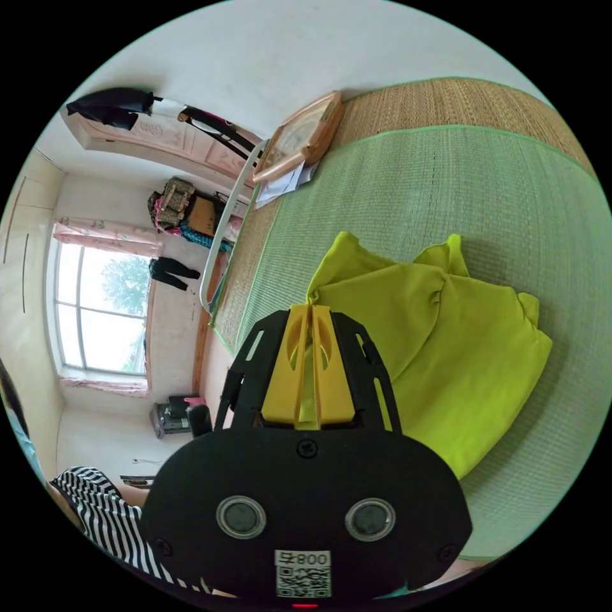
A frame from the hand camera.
From the camera's viewpoint, the closer of pixel (410, 197) and pixel (258, 213) is pixel (410, 197).
Comparing pixel (359, 370) and pixel (417, 194), the more distant object is pixel (417, 194).
Pixel (440, 174) and pixel (419, 308) sit about two hundred six millimetres from each other.
The camera is separated from pixel (179, 314) by two thousand one hundred eighty-six millimetres.
As the crow flies, pixel (410, 197) to pixel (359, 370) is two hundred sixty-five millimetres.
From where the picture was taken, pixel (440, 174) is about one hundred seventy-one millimetres away.
In camera coordinates, pixel (419, 308) has a depth of one hundred seventy-one millimetres.
